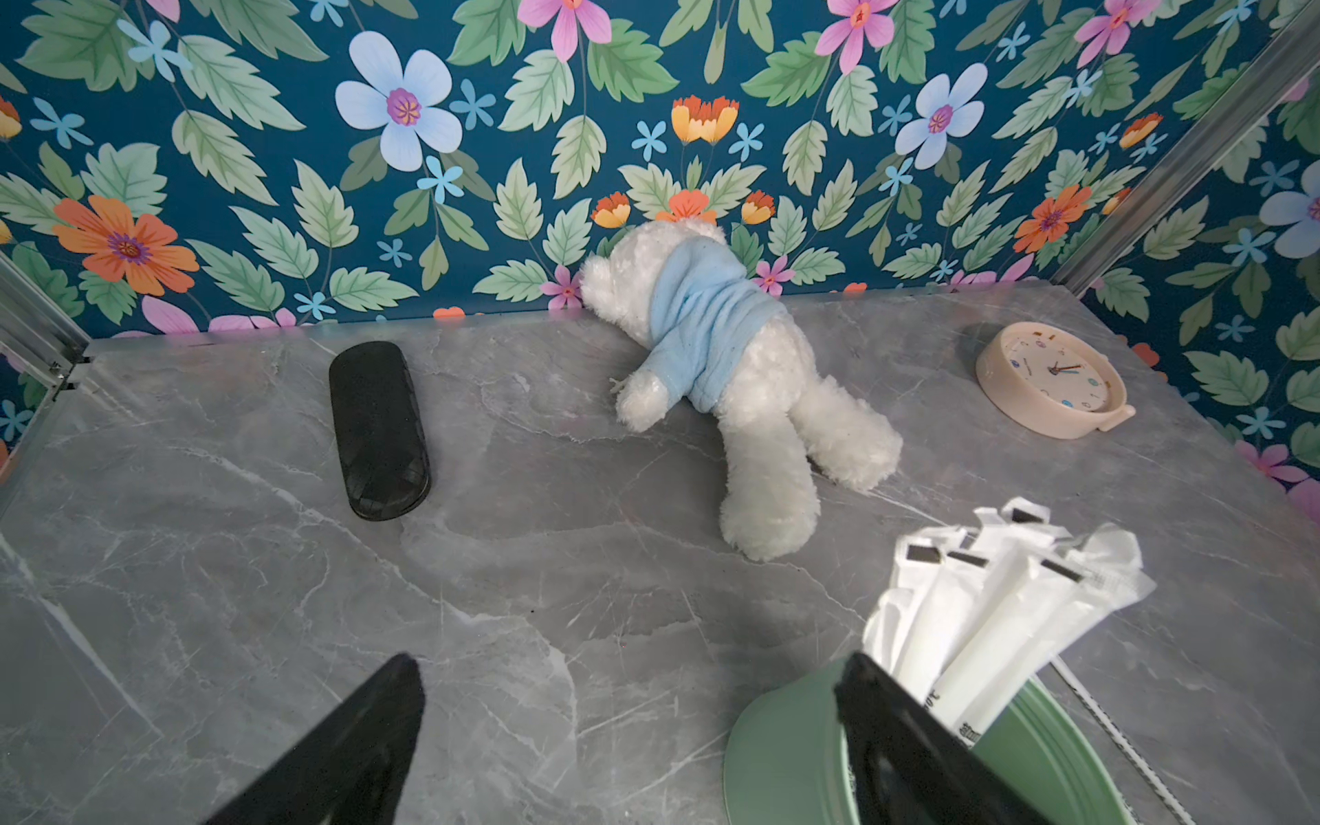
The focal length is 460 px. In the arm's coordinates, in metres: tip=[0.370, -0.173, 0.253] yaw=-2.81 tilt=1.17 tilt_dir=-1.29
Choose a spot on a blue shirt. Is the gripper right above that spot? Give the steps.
Blue shirt: at (708, 307)
Where the gripper would land: (593, 778)
Gap right in the picture ≈ 0.071 m
Gap up in the picture ≈ 0.279 m
Picture right, in the arm's axes = (cos(yaw), sin(yaw)) = (cos(-2.81), sin(-2.81)) = (-0.946, -0.326)
Picture up, in the arm's axes = (-sin(yaw), cos(yaw)) = (0.326, -0.946)
Move = gap right * picture right + gap up * picture up = 0.071 * (-0.946, -0.326) + 0.279 * (0.326, -0.946) = (0.024, -0.287) m
Goal = tip + move = (0.370, -0.173) + (0.024, -0.287) = (0.394, -0.460) m
Distance to move = sqrt(0.024^2 + (-0.287)^2) = 0.288 m
Lined up (within 0.02 m)? 0.288 >= 0.02, so no
